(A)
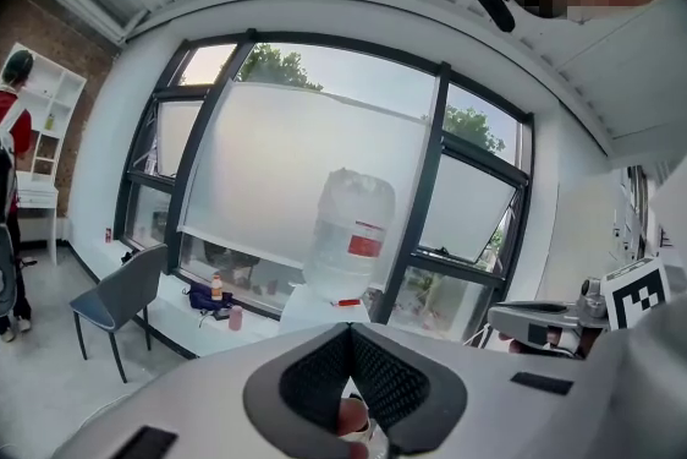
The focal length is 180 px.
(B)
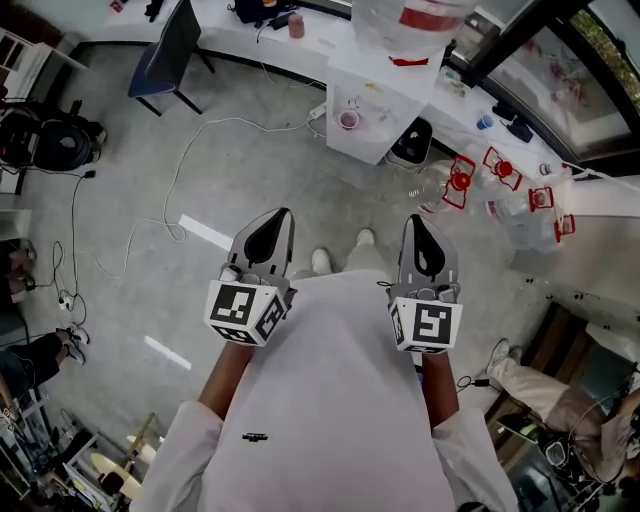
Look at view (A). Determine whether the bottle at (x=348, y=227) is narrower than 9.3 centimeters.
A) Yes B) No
B) No

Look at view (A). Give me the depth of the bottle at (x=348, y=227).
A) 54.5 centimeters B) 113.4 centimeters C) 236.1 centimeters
A) 54.5 centimeters

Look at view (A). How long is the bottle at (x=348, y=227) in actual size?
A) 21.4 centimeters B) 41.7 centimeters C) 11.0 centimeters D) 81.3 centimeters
B) 41.7 centimeters

